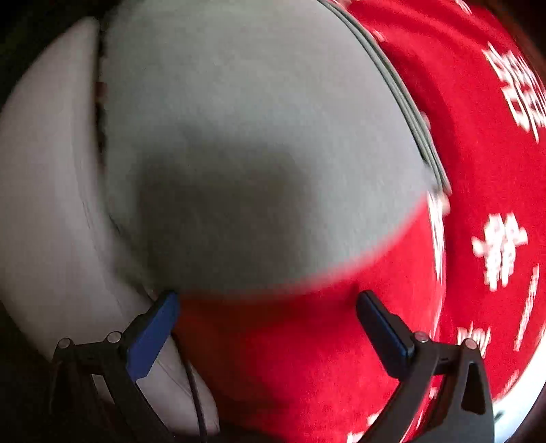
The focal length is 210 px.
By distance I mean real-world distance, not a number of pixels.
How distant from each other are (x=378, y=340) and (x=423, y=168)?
212mm

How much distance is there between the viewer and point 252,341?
0.104 m

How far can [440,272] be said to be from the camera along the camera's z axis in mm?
232

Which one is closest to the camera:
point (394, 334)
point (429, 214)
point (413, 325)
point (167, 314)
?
point (394, 334)

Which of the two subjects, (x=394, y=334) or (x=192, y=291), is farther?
(x=192, y=291)

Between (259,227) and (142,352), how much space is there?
0.081m

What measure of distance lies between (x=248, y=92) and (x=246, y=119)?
0.067 ft

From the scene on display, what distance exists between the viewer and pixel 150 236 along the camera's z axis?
0.338 ft

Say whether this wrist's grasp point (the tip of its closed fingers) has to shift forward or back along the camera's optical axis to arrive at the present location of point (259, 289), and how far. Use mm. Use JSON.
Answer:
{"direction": "back", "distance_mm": 25}

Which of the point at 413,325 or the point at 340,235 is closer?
the point at 340,235

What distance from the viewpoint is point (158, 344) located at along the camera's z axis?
79 mm

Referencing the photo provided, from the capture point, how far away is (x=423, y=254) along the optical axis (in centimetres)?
17.3

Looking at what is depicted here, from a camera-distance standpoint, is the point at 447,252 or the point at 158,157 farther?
the point at 447,252

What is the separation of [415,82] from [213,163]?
50.4 cm

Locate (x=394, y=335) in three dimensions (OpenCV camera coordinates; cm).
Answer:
(5.6, 4.6, 7.2)

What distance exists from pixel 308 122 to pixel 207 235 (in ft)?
0.290

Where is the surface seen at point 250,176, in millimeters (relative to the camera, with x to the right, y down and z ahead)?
(-9, -28, 103)

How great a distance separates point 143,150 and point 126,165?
1.4cm

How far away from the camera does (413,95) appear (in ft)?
1.032

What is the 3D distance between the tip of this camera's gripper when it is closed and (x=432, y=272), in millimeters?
210

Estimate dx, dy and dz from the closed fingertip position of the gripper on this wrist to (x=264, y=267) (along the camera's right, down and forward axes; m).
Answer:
(-0.003, -0.019, -0.025)

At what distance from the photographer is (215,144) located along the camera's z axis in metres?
0.099

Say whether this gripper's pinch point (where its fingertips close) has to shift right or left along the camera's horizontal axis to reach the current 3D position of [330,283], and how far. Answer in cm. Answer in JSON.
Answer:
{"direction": "right", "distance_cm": 3.4}

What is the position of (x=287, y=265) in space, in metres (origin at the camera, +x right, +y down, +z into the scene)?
(0.010, 0.017, 0.106)

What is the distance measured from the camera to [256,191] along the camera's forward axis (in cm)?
10.3

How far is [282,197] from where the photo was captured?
0.351 ft

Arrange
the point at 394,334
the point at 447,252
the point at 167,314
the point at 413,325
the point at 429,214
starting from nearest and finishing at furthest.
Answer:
1. the point at 394,334
2. the point at 167,314
3. the point at 413,325
4. the point at 429,214
5. the point at 447,252
